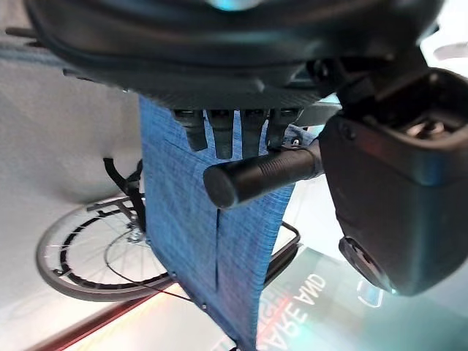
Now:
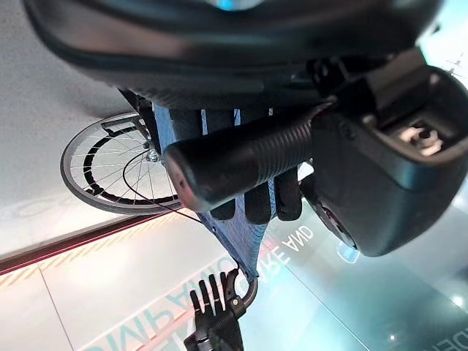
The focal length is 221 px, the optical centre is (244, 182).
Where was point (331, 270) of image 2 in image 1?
[354, 318]
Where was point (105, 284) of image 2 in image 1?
out of view
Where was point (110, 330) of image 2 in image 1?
out of view
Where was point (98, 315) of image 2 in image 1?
out of view
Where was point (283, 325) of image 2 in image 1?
out of view
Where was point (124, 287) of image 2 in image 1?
out of view
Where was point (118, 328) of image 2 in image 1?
out of view
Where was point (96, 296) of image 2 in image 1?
out of view
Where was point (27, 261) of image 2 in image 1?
out of view
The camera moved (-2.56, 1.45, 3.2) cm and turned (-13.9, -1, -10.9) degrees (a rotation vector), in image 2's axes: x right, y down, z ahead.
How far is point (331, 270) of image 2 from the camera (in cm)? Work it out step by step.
In image 1: (354, 318)
Lens distortion: small
Without the rotation = (354, 318) rotated by (13.9, 1, 10.9) degrees = (326, 269)
Shift in x = 326 - 331 = -5 px, too small to triangulate
Depth ≈ 146.6 cm
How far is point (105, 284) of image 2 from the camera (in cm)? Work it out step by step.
In image 1: out of view, so can't triangulate
Depth ≈ 105.6 cm
